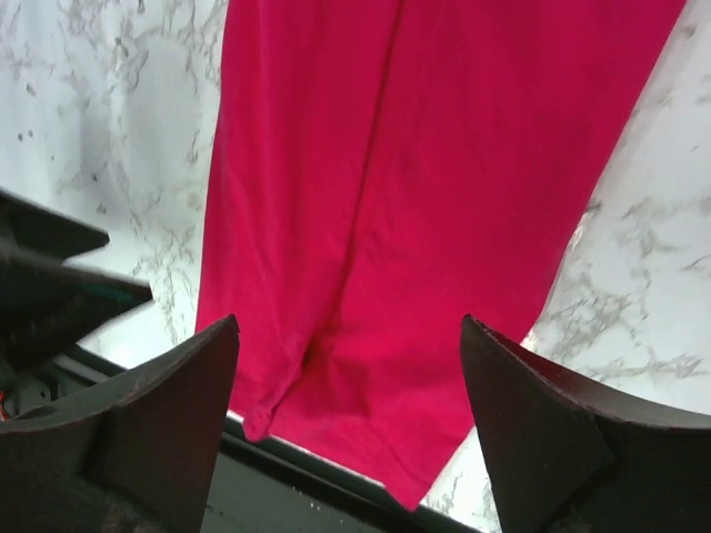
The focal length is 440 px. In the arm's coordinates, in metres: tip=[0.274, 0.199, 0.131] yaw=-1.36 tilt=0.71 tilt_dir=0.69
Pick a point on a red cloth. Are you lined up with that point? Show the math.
Red cloth: pixel (413, 149)
Spot straight below the gripper: (422, 257)
Offset right in the image ≈ -0.005 m
Offset up in the image ≈ 0.060 m
Image right, in the arm's axes = (cos(yaw), sin(yaw)) = (cos(-1.36), sin(-1.36)) = (0.209, -0.978)
Image up, in the arm's axes = (-sin(yaw), cos(yaw)) = (0.978, 0.209)
Move = offset right × image right + offset up × image up = -0.005 × (0.209, -0.978) + 0.060 × (0.978, 0.209) = (0.058, 0.017) m
New position = tip + move = (0.274, 0.199) + (0.058, 0.017) = (0.332, 0.216) m
Length of the move = √(0.058² + 0.017²) = 0.060 m
Lined up (within 0.02 m)? 0.060 ≥ 0.02, so no
